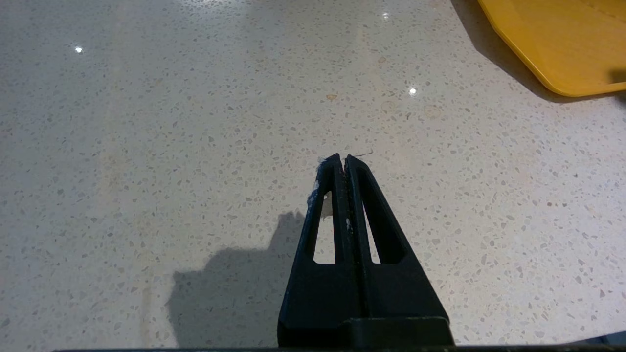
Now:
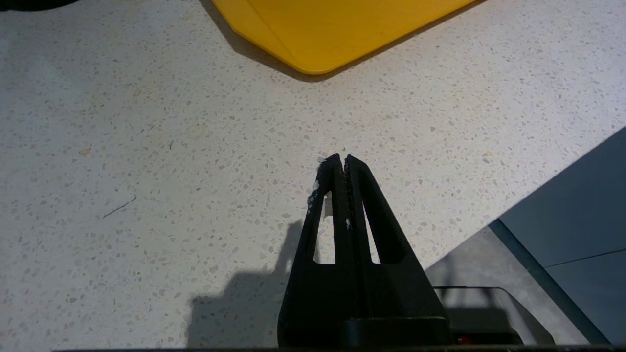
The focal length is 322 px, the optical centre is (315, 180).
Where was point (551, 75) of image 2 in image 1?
out of view
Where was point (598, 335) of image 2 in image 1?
out of view
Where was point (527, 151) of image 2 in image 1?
out of view
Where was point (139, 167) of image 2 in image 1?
[377, 126]
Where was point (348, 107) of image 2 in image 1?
[585, 136]
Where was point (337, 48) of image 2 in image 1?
[582, 76]
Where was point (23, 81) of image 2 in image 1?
[286, 21]
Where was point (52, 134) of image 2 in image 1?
[304, 73]
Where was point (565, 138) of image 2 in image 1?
out of view
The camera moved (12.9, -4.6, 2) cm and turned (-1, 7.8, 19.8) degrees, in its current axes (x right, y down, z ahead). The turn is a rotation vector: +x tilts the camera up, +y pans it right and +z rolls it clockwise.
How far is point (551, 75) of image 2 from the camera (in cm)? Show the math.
Match in image 1: out of view, so can't triangulate
Depth by eye ≈ 27.8 cm
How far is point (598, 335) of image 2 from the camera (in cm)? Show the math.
Match in image 1: out of view, so can't triangulate
Depth by eye ≈ 88.7 cm
